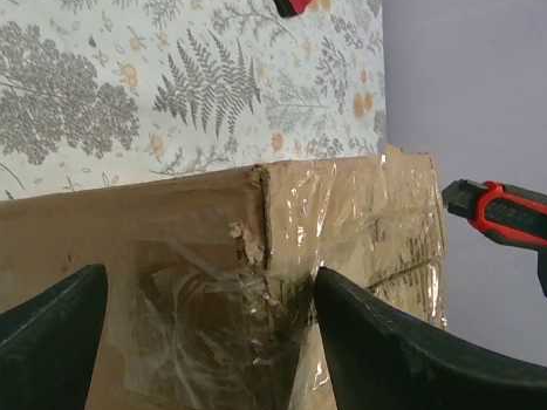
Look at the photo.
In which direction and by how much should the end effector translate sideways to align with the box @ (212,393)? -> 0.1 centimeters right
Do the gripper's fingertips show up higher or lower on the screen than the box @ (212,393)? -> higher
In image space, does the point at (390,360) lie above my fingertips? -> no
